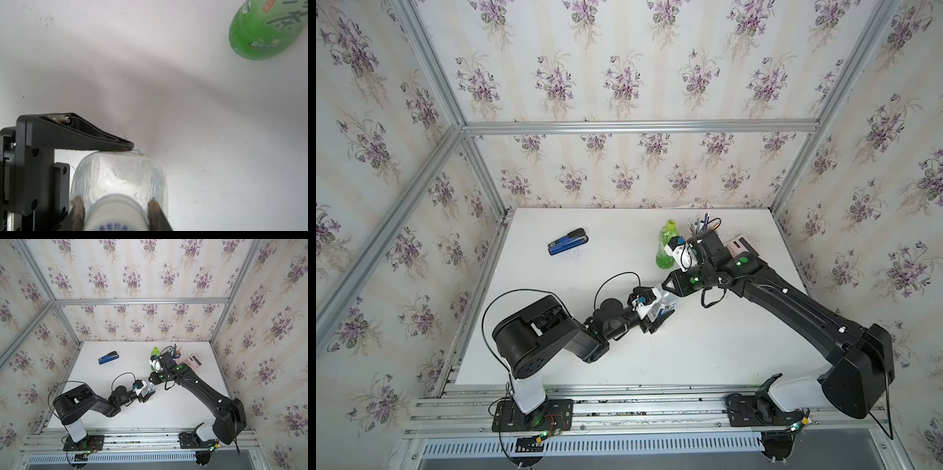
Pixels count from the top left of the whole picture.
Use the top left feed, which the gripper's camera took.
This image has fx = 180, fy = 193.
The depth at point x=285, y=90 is 26.4 centimeters.
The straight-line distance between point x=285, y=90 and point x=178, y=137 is 13.9 centimeters.
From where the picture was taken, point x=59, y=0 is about 31.5 centimeters away.
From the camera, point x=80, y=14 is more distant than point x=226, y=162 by 4.1 centimeters.
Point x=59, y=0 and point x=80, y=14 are 6.0 centimeters apart.
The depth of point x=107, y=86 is 29.1 centimeters.
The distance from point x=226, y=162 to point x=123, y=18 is 25.6 centimeters.
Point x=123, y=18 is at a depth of 29.6 centimeters.
